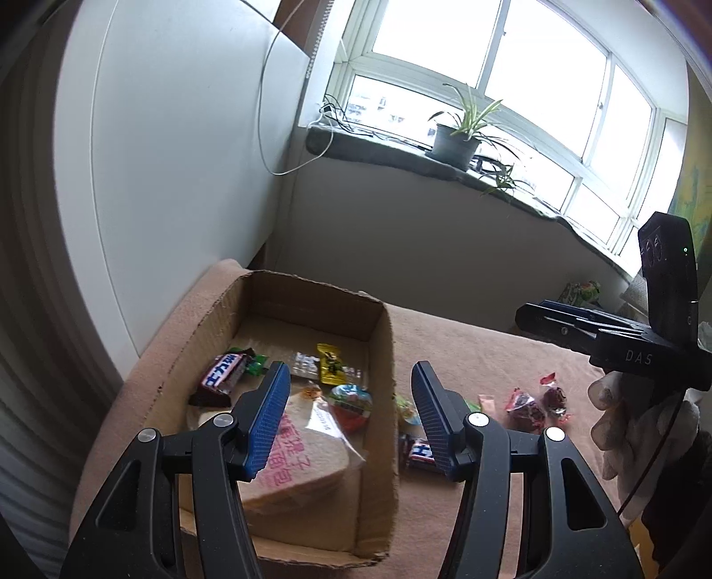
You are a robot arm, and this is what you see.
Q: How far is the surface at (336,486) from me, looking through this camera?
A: About 17.8 cm
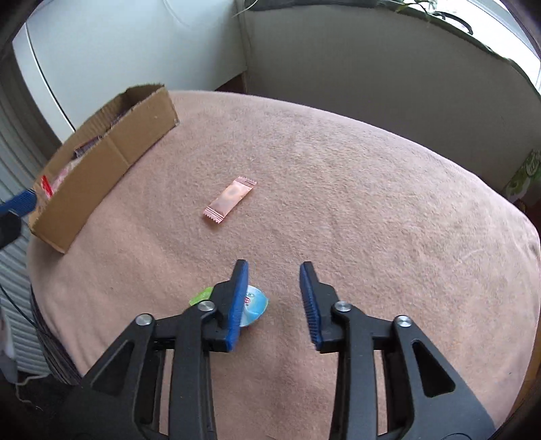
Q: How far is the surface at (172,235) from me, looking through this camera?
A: About 17.8 cm
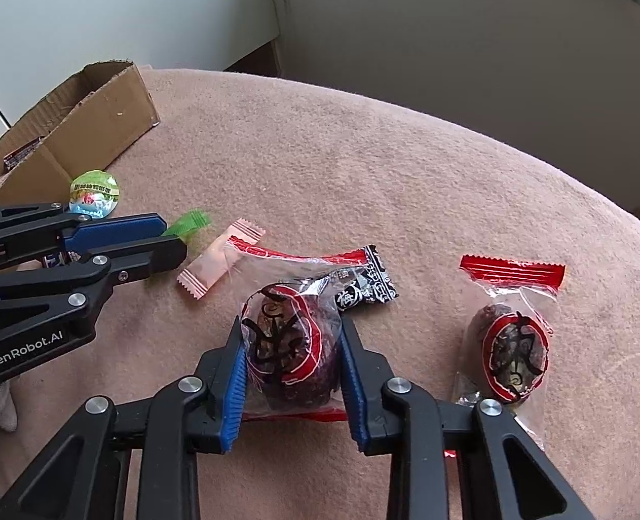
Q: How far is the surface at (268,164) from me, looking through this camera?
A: About 18.6 cm
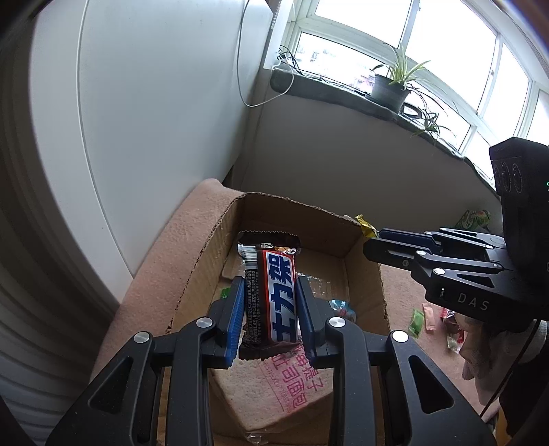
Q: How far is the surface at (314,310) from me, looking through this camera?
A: About 8.6 cm
